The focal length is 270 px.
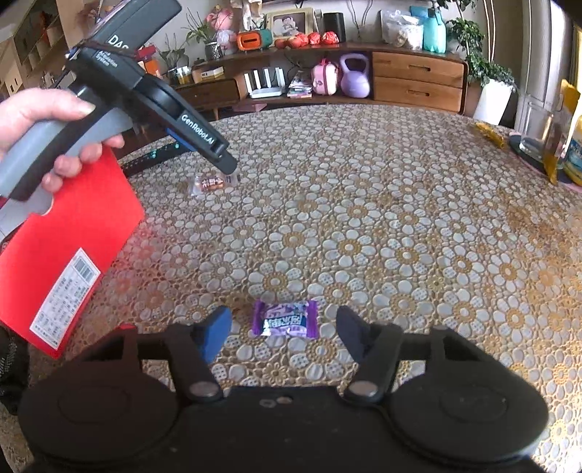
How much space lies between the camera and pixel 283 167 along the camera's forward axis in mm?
319

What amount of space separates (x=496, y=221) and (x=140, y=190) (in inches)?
17.73

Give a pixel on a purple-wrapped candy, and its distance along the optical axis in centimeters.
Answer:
[286,320], 17.3 centimeters

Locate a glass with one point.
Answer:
(533, 136)

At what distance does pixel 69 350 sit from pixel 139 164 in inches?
12.24

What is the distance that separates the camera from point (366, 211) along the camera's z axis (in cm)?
24.6

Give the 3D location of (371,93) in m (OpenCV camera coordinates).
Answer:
(0.486, -0.874, 1.301)

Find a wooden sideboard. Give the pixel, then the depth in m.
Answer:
[327,84], 1.338 m

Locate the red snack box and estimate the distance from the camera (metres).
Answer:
(69, 251), 0.197 metres

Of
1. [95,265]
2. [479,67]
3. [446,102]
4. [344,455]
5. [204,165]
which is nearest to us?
[344,455]

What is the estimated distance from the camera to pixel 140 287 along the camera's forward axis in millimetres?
226

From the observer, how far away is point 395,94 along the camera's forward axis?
1220 mm

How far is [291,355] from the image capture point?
167mm

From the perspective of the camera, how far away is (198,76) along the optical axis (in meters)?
1.53

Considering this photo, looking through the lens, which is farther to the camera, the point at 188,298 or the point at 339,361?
the point at 188,298

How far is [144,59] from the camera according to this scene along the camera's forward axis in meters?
1.68

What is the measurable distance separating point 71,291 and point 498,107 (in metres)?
1.80

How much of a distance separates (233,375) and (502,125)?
186.2cm

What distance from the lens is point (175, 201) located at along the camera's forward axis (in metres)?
0.31

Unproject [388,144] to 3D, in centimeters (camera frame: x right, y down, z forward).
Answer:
(13.8, -13.8, 32.6)

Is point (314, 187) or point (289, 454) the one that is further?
point (314, 187)
